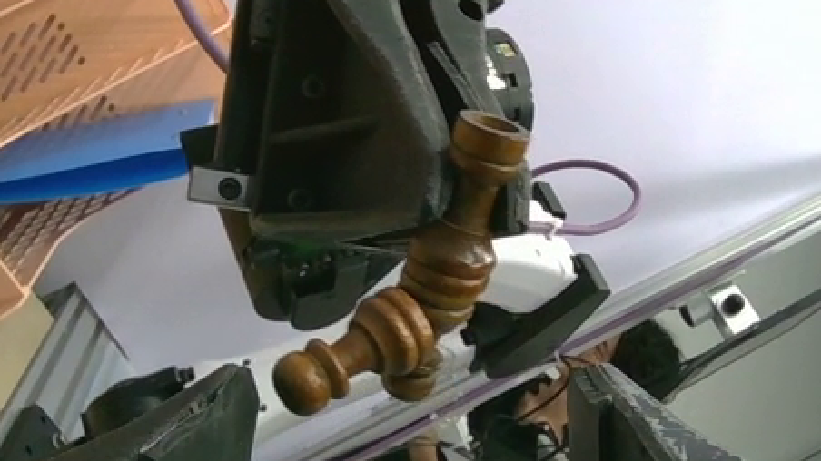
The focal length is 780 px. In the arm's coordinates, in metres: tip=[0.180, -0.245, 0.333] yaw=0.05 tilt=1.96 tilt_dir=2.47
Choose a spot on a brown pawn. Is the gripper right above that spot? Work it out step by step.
Brown pawn: at (415, 309)
Where the gripper would land: (421, 380)
Gap right in the picture ~ -0.011 m
Gap up in the picture ~ -0.007 m (as if seen from straight overhead; perspective puts the point's pixel above the landing spot)
Picture right, in the arm's axes = (cos(yaw), sin(yaw)) = (cos(0.05), sin(0.05)) = (0.999, 0.050)
Picture up, in the arm's axes = (-sin(yaw), cos(yaw)) = (-0.050, 0.999)
Move = gap right * picture right + gap up * picture up = -0.011 * (0.999, 0.050) + (-0.007) * (-0.050, 0.999) = (-0.011, -0.008) m
New position = tip + move = (0.180, -0.245) + (-0.011, -0.008) = (0.169, -0.253) m
Distance to move = sqrt((-0.011)**2 + (-0.008)**2) = 0.014 m
Lined up (within 0.02 m)? 0.014 < 0.02, so yes
